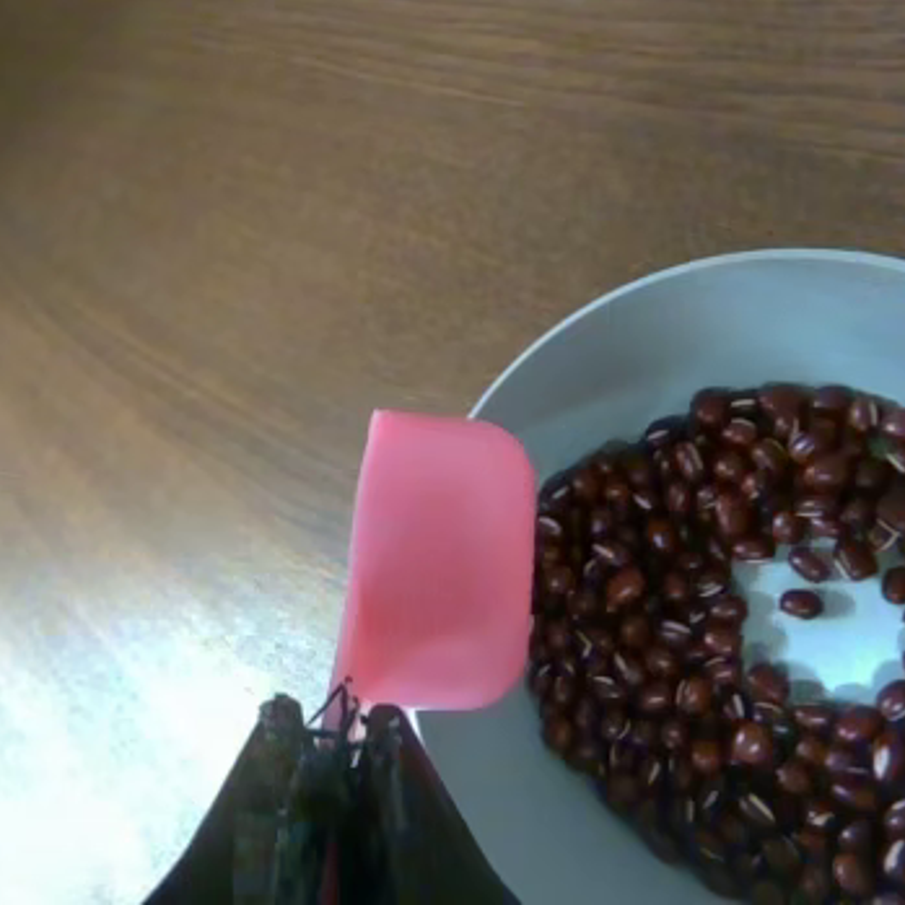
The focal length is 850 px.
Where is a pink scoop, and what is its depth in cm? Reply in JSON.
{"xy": [436, 623], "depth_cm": 10.8}
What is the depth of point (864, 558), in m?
0.15
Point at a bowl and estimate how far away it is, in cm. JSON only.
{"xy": [885, 325], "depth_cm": 13.4}
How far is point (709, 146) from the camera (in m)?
0.24
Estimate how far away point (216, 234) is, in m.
0.40
